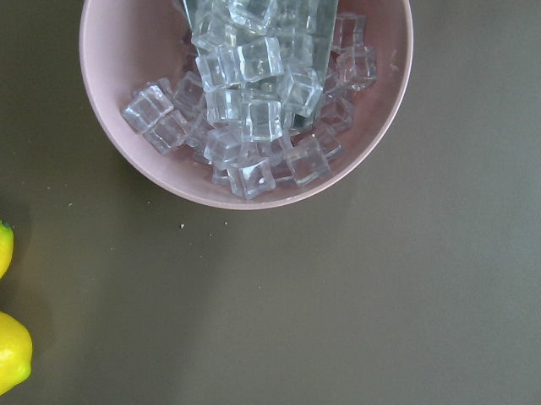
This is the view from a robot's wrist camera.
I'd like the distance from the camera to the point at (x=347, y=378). The depth is 337 mm.
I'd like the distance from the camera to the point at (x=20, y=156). The depth is 340 mm.
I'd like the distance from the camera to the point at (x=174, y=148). The depth is 286 mm.
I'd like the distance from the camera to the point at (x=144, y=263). The depth is 340 mm.
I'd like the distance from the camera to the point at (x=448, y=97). The depth is 327 mm.
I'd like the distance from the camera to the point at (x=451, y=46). The depth is 326 mm.
